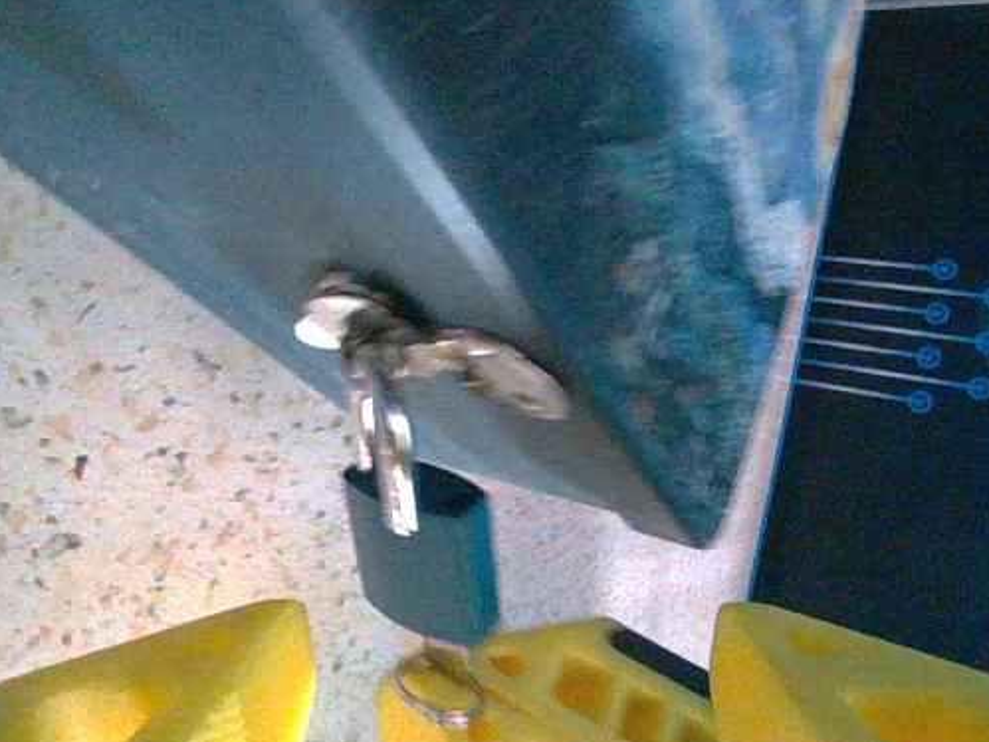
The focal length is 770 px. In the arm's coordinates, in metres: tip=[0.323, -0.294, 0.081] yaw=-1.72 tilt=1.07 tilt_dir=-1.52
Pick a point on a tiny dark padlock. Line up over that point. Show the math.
Tiny dark padlock: at (427, 578)
Going straight down, the gripper lands at: (142, 506)
Error right in the picture ~ 0.012 m
Error up in the picture ~ -0.003 m
Picture right, in the arm's axes = (cos(yaw), sin(yaw)) = (cos(-1.72), sin(-1.72)) = (-0.149, -0.989)
Picture up, in the arm's axes = (-sin(yaw), cos(yaw)) = (0.989, -0.149)
Move = error right * picture right + error up * picture up = 0.012 * (-0.149, -0.989) + (-0.003) * (0.989, -0.149) = (-0.005, -0.011) m
New position = tip + move = (0.323, -0.294) + (-0.005, -0.011) = (0.318, -0.305) m
Distance to move = sqrt((-0.005)**2 + (-0.011)**2) = 0.012 m
Lined up to begin with (within 0.02 m)? 0.012 < 0.02, so yes
